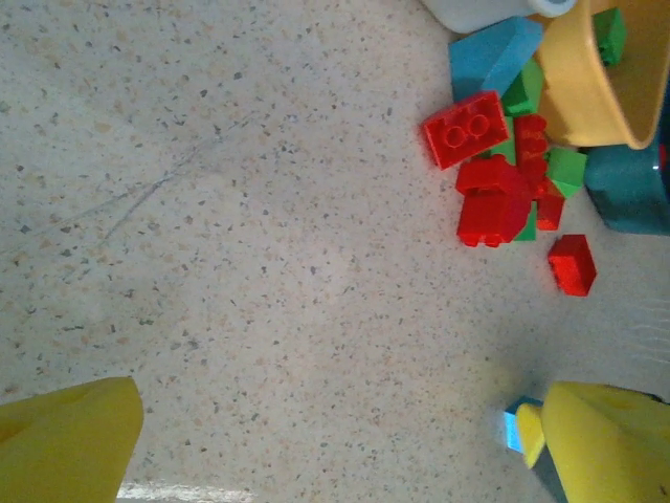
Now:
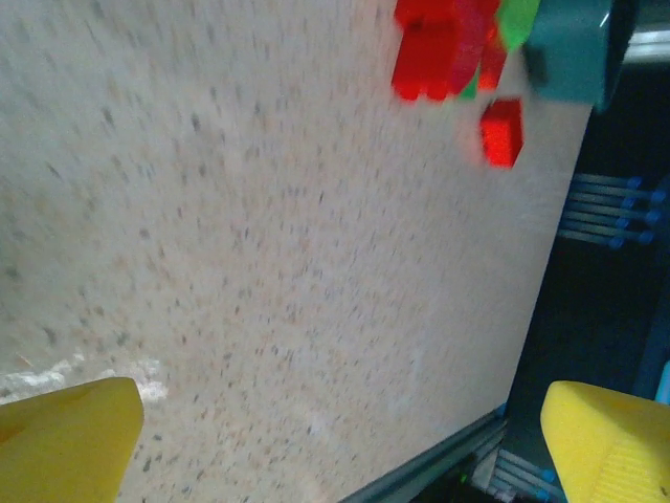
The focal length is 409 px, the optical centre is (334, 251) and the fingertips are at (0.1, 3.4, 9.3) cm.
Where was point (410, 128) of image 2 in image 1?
[476, 266]
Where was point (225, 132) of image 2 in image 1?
[331, 276]
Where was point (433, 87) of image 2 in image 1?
[490, 237]
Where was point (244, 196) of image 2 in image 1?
[342, 319]
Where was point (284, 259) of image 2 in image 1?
[370, 369]
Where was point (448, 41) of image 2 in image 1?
[500, 203]
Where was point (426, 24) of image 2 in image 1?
[481, 192]
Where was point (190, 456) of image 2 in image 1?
out of view
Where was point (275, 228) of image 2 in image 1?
[364, 345]
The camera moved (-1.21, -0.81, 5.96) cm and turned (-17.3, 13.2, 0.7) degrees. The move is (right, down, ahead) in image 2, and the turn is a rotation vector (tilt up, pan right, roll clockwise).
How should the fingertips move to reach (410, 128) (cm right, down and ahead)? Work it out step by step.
In image 1: (476, 266)
Lens distortion: small
Corrected for the turn = (476, 266) rotated by (17.3, -13.2, -0.7) degrees = (378, 141)
Disparity in x = 378 - 410 = -32 px
Pixels from centre = 378 - 334 = 44 px
Depth = (focal length * move right - pixels from centre * move ahead) / disparity = (409 * (-1.21) - 44 * 5.96) / (-32) = (-494.89 - 262.24) / (-32) = -757.13 / (-32) = 23.7 cm
Right of the camera = (x - centre x) * depth / focal length = (410 - 334) * 23.7 / 409 = 4.4 cm
Down from the camera = (y - centre y) * depth / focal length = (128 - 251) * 23.7 / 409 = -7.1 cm
From the fingertips = (right, down, depth) - fingertips = (4.4, -7.1, 23.7) - (0.1, 3.4, 9.3) = (4.3, -10.5, 14.4) cm
Between the fingers? no
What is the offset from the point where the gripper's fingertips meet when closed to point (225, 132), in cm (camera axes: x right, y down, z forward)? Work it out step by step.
In image 1: (331, 276)
Lens distortion: small, but there's too little parallax to triangulate reliably
Depth by eye ≈ 14.4 cm
Right of the camera = (x - centre x) * depth / focal length = (225 - 334) * 14.4 / 409 = -3.8 cm
Down from the camera = (y - centre y) * depth / focal length = (132 - 251) * 14.4 / 409 = -4.2 cm
From the fingertips = (right, down, depth) - fingertips = (-3.8, -4.2, 14.4) - (0.1, 3.4, 9.3) = (-3.9, -7.6, 5.1) cm
Between the fingers? no
